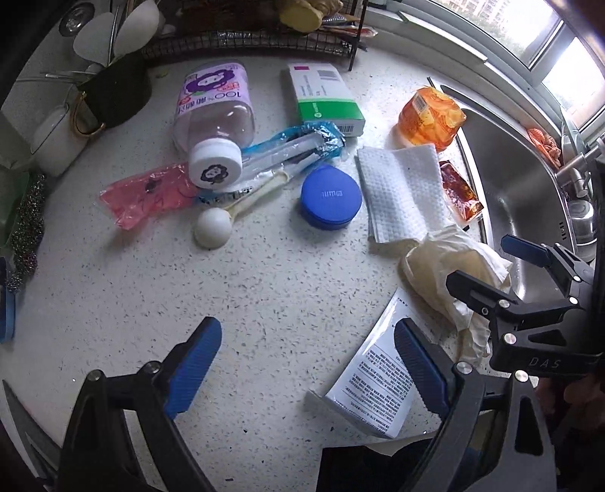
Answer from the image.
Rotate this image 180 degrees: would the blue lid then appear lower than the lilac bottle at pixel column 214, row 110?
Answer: no
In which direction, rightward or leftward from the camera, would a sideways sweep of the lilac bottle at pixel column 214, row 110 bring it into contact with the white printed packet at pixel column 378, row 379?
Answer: rightward
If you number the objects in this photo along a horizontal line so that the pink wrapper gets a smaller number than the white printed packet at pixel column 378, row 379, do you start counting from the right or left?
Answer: left
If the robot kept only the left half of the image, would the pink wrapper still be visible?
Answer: yes
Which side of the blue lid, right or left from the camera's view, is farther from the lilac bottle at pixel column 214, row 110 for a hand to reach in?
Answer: right
